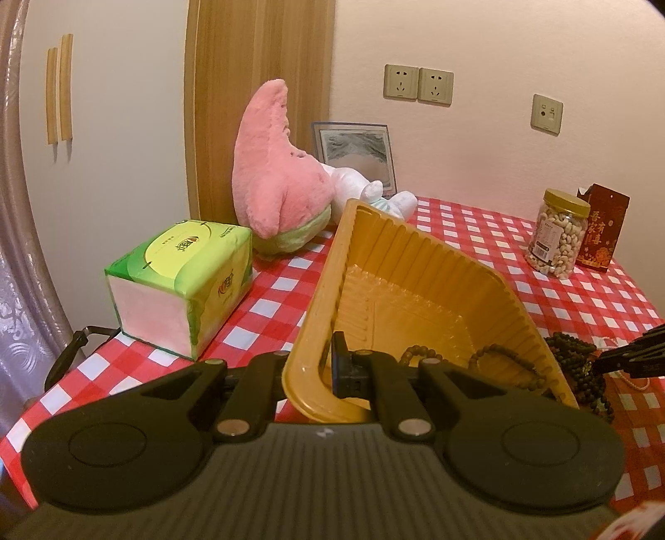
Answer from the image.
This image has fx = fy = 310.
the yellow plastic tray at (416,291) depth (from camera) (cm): 33.4
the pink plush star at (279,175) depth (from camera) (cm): 36.0
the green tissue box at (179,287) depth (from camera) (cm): 21.9
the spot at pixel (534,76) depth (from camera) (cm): 51.6
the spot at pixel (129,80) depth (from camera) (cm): 31.9
